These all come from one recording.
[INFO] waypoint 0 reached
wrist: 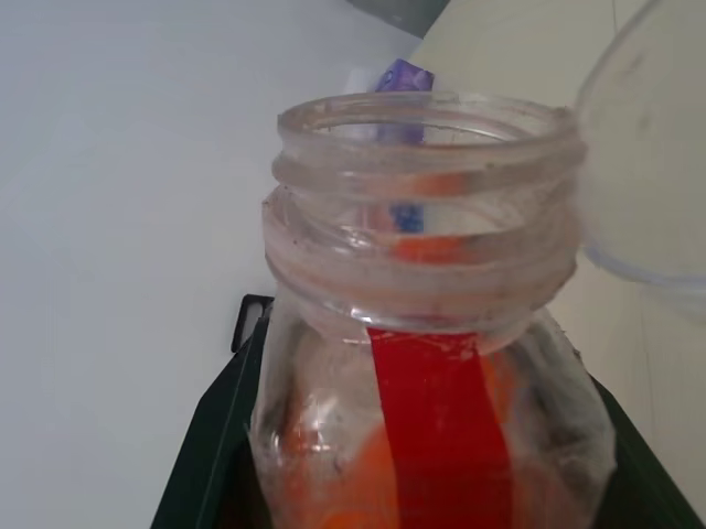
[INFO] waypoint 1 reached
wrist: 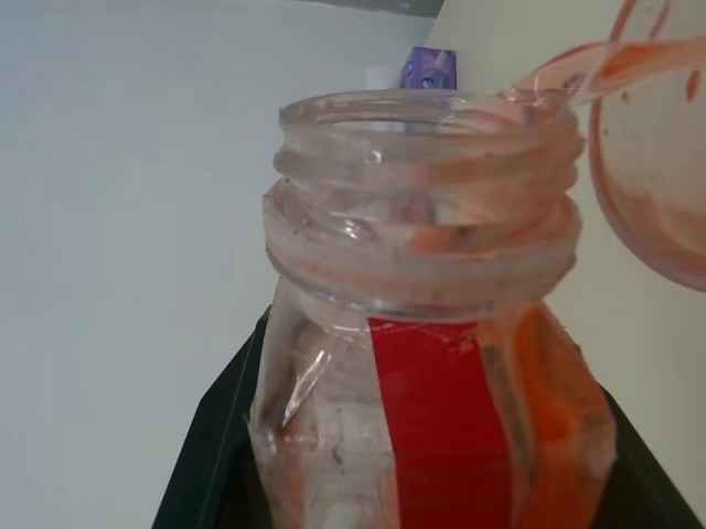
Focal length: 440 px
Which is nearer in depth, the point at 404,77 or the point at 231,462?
The point at 231,462.

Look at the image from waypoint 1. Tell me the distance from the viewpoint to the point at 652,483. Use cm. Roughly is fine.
It's roughly 6 centimeters from the lens.

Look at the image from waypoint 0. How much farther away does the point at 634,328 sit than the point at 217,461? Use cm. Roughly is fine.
It's 18 centimeters farther away.

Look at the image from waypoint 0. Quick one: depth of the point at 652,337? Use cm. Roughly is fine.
23 centimeters or so.

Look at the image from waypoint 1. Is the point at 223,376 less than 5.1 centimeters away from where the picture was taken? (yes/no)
no

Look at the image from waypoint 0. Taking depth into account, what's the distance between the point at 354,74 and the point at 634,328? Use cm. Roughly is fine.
Roughly 54 centimeters.

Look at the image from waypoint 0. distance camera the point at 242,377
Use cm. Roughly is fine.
7 centimeters or so.

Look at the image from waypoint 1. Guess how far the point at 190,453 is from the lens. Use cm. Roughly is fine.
Depth: 6 centimeters.

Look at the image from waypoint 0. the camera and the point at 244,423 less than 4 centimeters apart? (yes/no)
no

